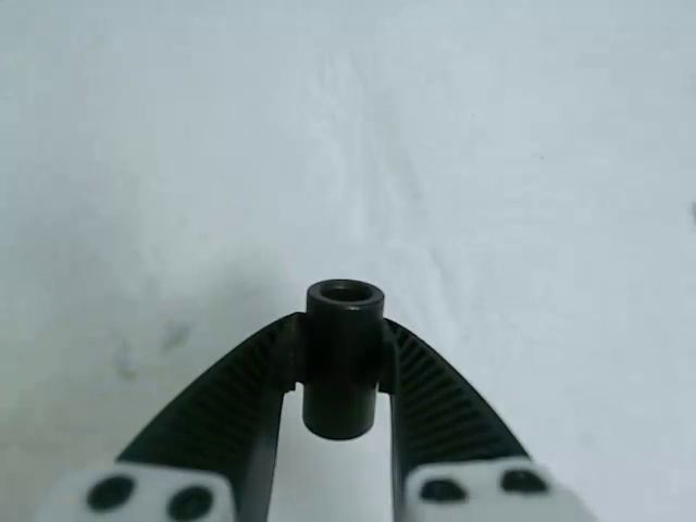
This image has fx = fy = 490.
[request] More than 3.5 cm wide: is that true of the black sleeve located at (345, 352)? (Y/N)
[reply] N
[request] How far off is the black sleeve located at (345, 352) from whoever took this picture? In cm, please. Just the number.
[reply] 12.4
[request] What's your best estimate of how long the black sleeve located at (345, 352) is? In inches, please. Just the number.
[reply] 1.7
